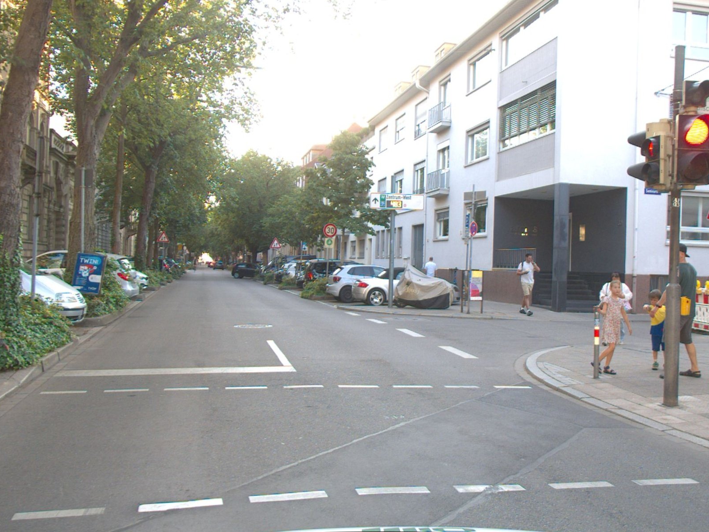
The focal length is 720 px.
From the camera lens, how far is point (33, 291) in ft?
39.9

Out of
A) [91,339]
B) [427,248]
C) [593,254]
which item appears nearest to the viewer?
[91,339]

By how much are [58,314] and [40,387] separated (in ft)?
9.97

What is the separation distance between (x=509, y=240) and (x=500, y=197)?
1687 millimetres

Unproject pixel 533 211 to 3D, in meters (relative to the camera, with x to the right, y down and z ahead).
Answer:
(7.26, -2.11, 28.80)

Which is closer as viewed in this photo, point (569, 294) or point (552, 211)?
point (569, 294)

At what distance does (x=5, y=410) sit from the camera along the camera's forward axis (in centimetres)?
729

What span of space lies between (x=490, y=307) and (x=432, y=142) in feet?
46.7

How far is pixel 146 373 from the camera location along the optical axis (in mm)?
9553

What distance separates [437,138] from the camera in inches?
1412

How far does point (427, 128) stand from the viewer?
123 ft

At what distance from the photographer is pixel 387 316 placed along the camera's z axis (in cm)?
2037

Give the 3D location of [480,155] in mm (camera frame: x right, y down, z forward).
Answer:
(5468, -4573, 30791)

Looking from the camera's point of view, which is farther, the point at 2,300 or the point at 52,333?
the point at 52,333

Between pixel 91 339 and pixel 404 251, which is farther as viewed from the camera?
pixel 404 251

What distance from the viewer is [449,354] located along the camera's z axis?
12.0m

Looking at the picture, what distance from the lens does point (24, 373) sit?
29.6ft

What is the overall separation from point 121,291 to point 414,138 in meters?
25.1

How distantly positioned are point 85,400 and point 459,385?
4.40m

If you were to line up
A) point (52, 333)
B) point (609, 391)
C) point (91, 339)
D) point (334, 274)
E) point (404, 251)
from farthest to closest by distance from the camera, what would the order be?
point (404, 251), point (334, 274), point (91, 339), point (52, 333), point (609, 391)

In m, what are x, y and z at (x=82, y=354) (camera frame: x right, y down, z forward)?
(-4.33, 1.33, 11.56)

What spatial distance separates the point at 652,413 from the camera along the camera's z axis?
25.1 feet

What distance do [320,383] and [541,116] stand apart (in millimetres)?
18871
